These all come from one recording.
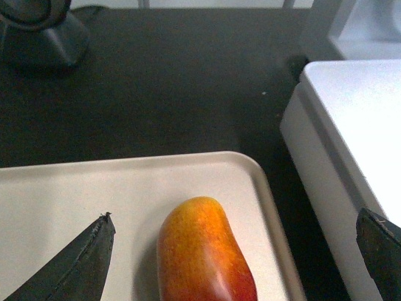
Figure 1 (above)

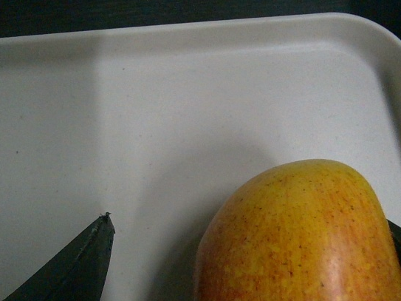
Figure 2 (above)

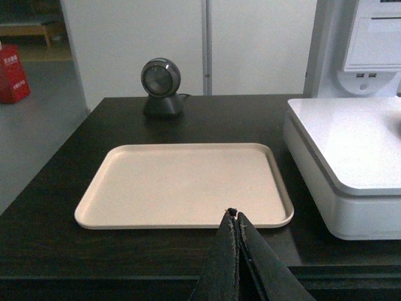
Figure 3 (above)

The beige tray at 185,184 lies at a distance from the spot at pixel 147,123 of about 262 mm.
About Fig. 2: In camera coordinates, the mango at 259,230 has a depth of 67 mm.
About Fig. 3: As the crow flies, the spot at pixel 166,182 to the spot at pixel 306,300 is 428 mm.
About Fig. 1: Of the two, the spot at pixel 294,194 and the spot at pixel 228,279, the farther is the spot at pixel 294,194.
